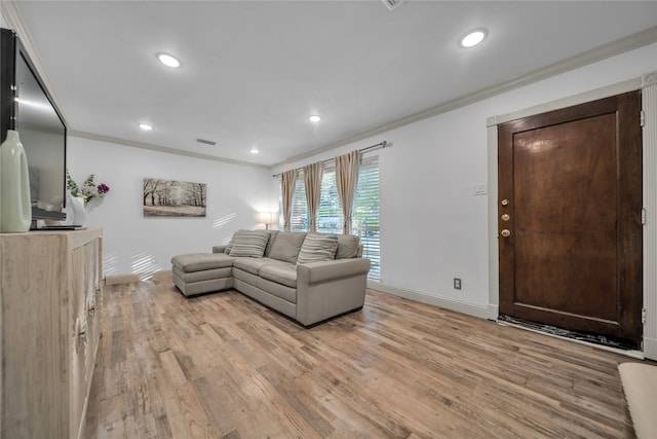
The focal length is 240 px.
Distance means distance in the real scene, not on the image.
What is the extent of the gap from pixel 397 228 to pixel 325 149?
2077 mm

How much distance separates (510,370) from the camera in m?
1.67

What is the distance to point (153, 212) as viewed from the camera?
433 cm

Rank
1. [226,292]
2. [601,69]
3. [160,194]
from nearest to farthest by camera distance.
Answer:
1. [601,69]
2. [226,292]
3. [160,194]

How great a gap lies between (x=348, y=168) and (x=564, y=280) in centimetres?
288

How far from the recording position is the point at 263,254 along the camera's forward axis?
3.82 meters

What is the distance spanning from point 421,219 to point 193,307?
2.99m

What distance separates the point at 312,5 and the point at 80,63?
7.06ft

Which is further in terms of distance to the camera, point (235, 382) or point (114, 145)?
point (114, 145)

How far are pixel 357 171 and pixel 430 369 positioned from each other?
286cm

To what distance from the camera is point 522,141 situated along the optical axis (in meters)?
2.38

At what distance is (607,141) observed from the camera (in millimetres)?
1977

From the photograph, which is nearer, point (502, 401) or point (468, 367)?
point (502, 401)

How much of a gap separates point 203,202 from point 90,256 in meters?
3.57

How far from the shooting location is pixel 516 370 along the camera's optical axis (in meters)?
1.67

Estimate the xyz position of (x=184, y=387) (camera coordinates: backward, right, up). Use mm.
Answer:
(-1488, -886, -1028)

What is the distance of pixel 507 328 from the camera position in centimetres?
233

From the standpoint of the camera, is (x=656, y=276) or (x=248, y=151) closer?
(x=656, y=276)

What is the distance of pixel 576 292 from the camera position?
2.12m

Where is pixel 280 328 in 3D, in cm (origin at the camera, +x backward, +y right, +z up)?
(-232, -46, -104)

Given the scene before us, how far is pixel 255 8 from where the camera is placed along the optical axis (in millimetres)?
1600

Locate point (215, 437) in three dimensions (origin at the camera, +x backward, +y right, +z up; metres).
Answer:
(-1.14, -0.54, -1.03)

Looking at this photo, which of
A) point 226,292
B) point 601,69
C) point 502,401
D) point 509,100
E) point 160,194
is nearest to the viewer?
point 502,401
